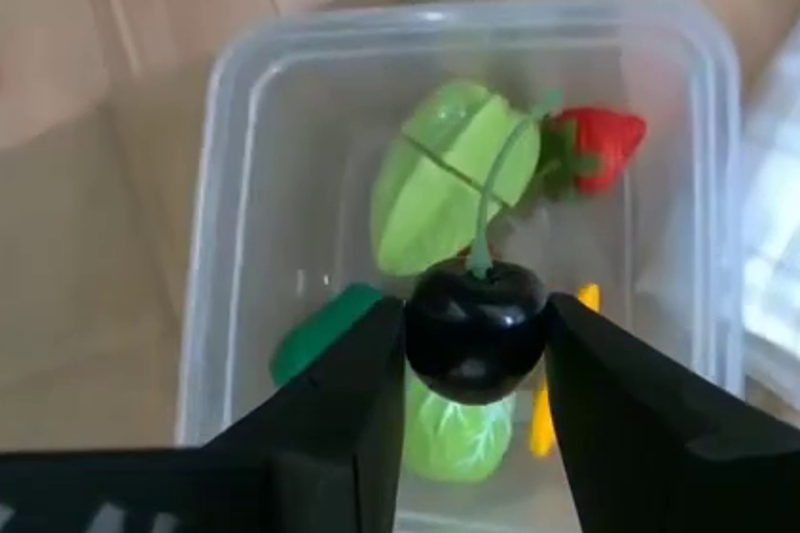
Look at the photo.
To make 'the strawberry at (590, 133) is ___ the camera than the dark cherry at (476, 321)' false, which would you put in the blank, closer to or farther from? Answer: Closer to.
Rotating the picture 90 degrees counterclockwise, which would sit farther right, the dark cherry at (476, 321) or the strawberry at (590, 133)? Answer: The dark cherry.
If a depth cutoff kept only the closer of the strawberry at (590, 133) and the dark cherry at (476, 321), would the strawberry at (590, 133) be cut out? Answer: Yes.
